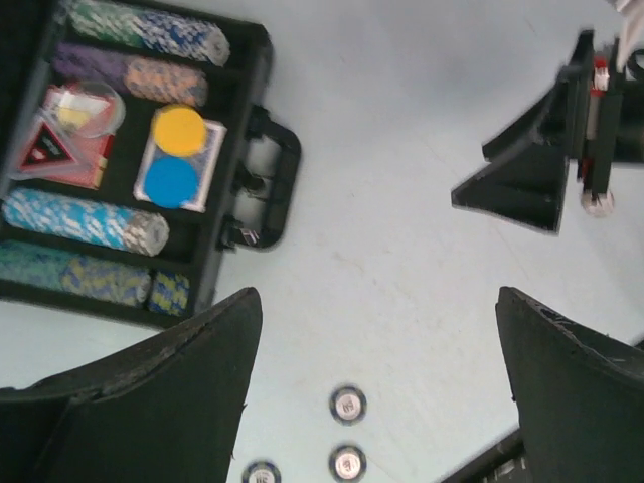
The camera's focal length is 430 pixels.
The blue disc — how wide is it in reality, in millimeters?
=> 50 mm.
